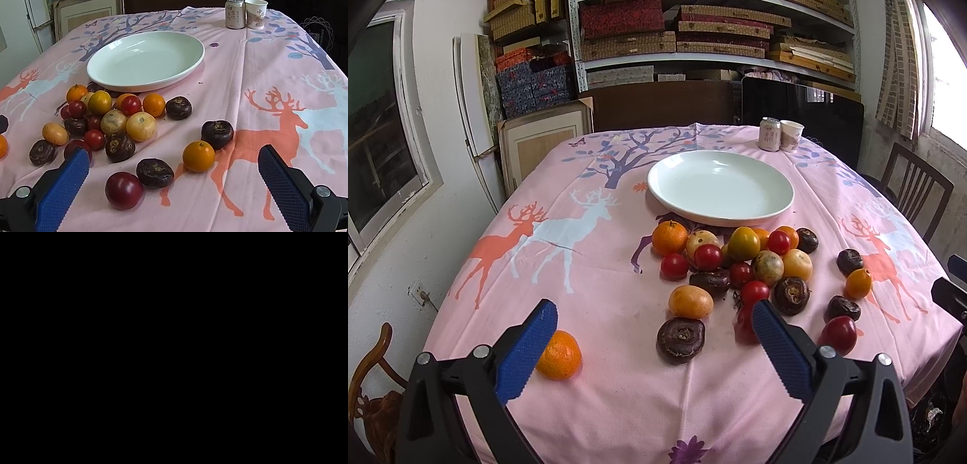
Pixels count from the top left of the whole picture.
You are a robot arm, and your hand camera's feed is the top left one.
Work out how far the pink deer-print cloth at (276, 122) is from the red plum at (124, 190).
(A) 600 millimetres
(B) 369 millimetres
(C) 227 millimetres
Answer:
(C)
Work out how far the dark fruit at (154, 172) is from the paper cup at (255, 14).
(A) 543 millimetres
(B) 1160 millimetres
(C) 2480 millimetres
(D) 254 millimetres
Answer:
(A)
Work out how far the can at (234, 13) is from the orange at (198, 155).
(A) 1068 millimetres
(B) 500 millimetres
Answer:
(B)
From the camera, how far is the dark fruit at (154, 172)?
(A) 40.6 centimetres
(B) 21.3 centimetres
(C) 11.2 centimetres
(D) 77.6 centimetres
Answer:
(B)
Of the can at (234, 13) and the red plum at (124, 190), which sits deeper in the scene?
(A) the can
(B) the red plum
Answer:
(A)
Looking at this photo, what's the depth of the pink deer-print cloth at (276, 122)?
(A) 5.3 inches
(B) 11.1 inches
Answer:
(B)
